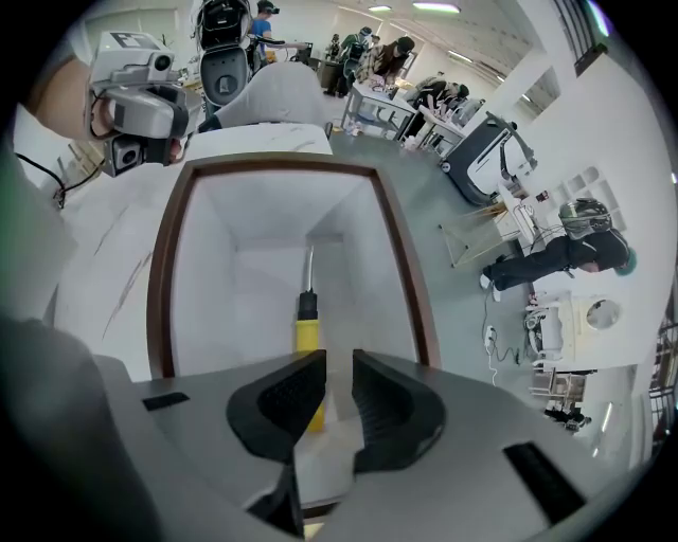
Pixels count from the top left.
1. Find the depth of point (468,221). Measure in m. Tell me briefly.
Somewhere near 1.57m.
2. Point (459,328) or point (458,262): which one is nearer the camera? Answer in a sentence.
Point (459,328) is closest.
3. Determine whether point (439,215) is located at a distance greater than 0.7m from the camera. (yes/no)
yes
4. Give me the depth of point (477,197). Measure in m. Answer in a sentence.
I'd estimate 1.56m.
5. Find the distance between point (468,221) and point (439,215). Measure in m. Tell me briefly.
Roughly 0.56m in a straight line.
